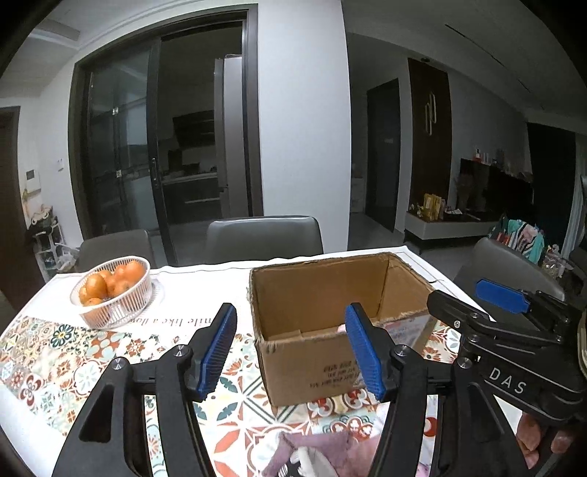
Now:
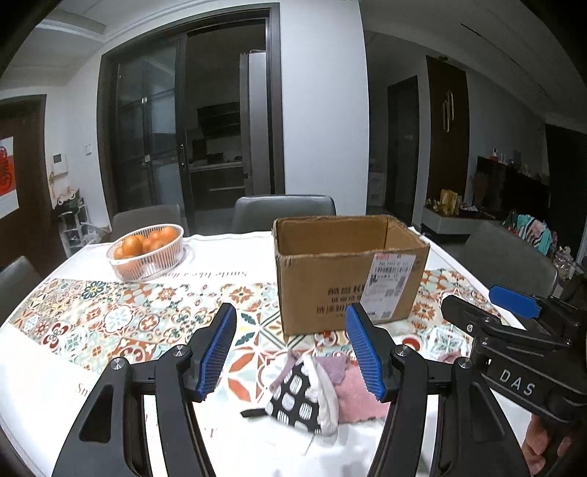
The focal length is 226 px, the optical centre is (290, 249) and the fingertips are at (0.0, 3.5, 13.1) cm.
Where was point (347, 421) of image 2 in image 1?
out of view
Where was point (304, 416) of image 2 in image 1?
out of view
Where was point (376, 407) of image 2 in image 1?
out of view
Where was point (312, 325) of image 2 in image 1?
[304, 397]
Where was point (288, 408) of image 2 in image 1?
out of view
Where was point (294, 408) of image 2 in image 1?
out of view
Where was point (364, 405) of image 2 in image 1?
out of view
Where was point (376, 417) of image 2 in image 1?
out of view
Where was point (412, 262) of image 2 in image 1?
[425, 322]
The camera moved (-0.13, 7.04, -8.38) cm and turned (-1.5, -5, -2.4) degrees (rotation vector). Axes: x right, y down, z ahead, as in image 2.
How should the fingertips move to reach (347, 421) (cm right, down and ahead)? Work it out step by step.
Match in image 1: out of view, so can't triangulate
Estimated depth ≈ 20.5 cm
Right of the camera ≈ 6.7 cm
Down from the camera ≈ 20.5 cm
From the fingertips = (right, down, depth) - fingertips = (6.7, 20.5, 20.5) - (0.0, 3.5, 13.1) = (6.7, 17.0, 7.4) cm
Between the fingers? no
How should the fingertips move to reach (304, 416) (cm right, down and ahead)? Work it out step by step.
Match in image 1: out of view, so can't triangulate
Estimated depth ≈ 19.0 cm
Right of the camera ≈ 1.4 cm
Down from the camera ≈ 17.5 cm
From the fingertips = (right, down, depth) - fingertips = (1.4, 17.5, 19.0) - (0.0, 3.5, 13.1) = (1.4, 14.0, 5.9) cm
Between the fingers? no
